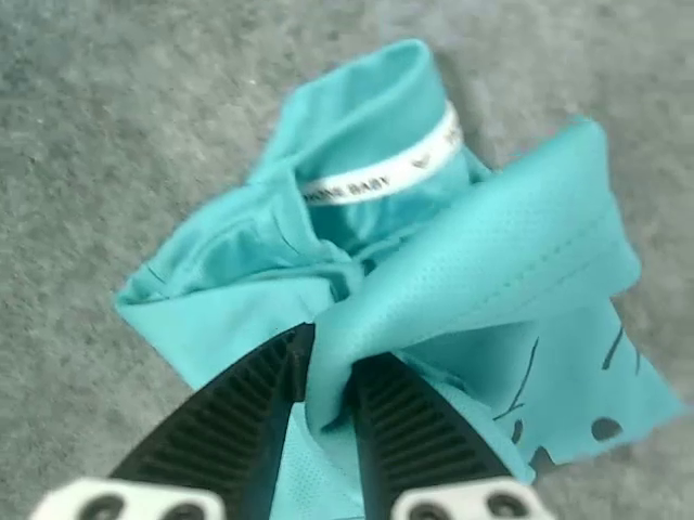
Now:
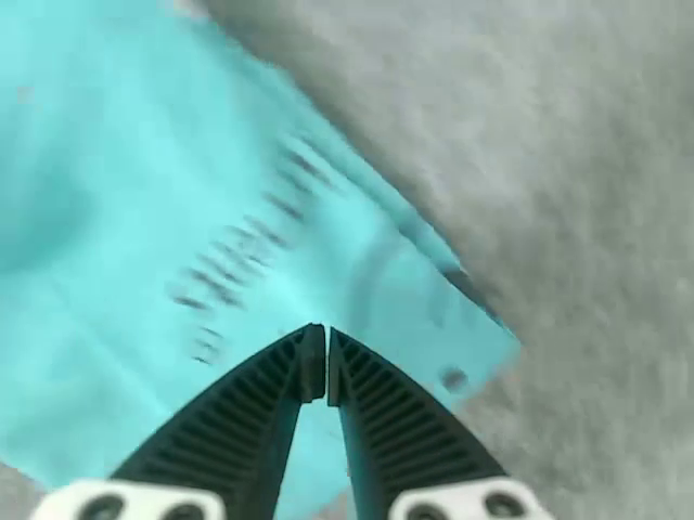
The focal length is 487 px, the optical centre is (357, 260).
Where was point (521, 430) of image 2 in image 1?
[638, 482]
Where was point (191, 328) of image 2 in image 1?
hidden
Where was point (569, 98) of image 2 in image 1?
out of view
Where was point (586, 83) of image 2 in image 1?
out of view
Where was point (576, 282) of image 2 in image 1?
out of view
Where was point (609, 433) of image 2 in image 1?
out of view
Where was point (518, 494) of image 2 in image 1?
on the gripper
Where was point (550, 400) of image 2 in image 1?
[668, 457]
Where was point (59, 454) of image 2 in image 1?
hidden
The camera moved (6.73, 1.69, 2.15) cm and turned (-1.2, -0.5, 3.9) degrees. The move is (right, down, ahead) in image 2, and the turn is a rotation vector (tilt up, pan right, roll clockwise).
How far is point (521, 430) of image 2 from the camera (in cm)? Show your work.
Match in image 1: (638, 482)
Lens distortion: small
With the camera's turn undone = (638, 482) rotated by (1.2, 0.5, -3.9) degrees = (655, 451)
Disparity in x = 655 - 521 = 134 px
Pixels from centre = 655 - 357 = 298 px
Depth = (focal length * move right - pixels from centre * move ahead) / disparity = (487 * 6.73 - 298 * 2.15) / 134 = (3277.51 - 640.7) / 134 = 2636.81 / 134 = 19.7 cm
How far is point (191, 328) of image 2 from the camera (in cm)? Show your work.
Match in image 1: hidden, so can't triangulate
Estimated depth ~ 17.2 cm
